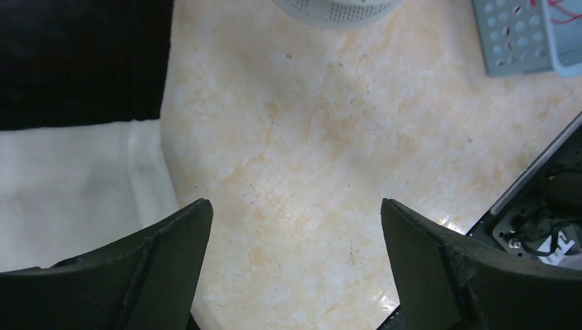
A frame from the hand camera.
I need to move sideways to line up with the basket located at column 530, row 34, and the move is 22 cm right.
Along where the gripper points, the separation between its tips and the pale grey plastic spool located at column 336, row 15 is 24 cm.
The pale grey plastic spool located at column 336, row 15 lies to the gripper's right.
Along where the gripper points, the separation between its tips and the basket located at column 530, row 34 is 19 cm.
